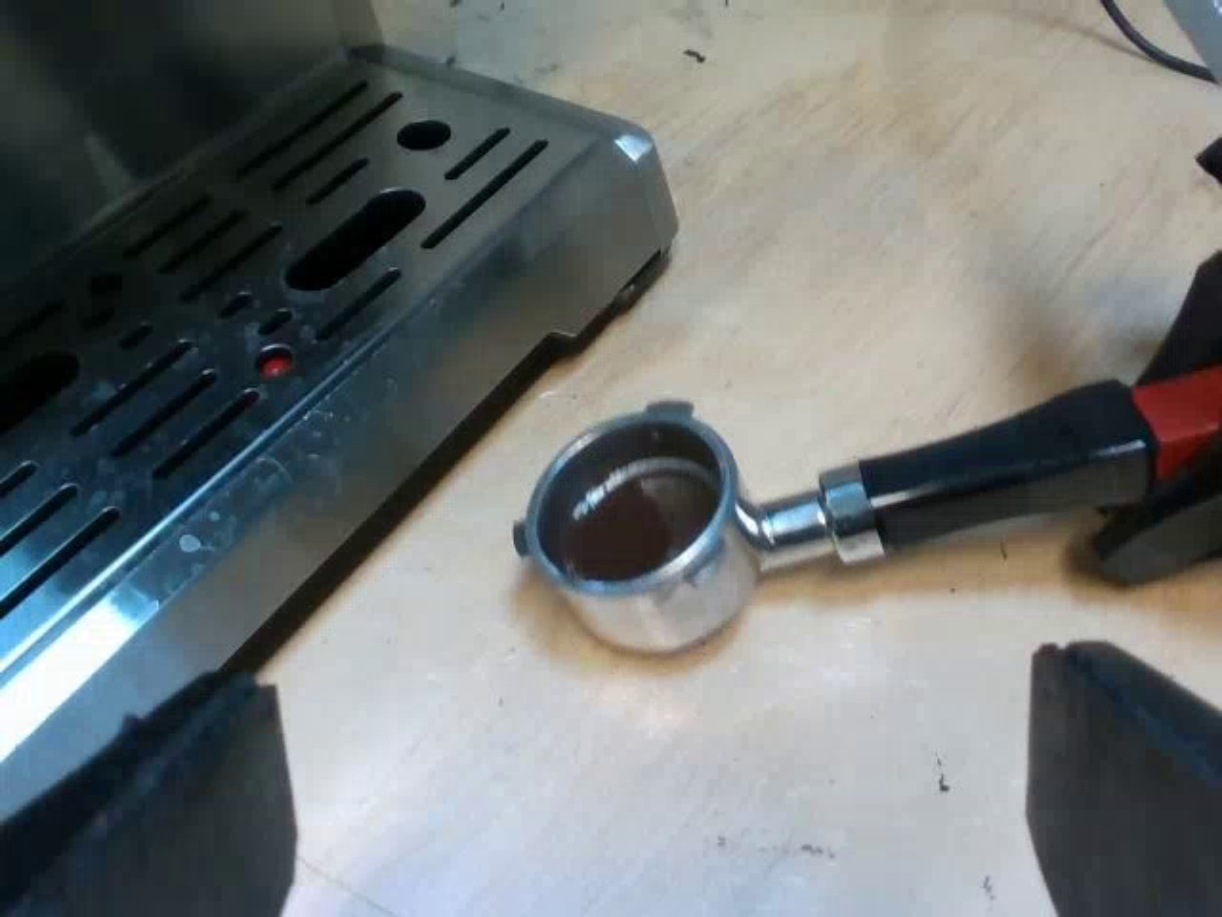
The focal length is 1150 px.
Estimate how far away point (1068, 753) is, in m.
0.111
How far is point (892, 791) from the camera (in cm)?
29.3
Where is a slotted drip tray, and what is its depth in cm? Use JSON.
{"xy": [249, 358], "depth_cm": 32.7}
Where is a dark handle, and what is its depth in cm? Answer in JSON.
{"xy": [1079, 449], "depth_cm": 29.0}
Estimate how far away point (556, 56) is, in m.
0.546
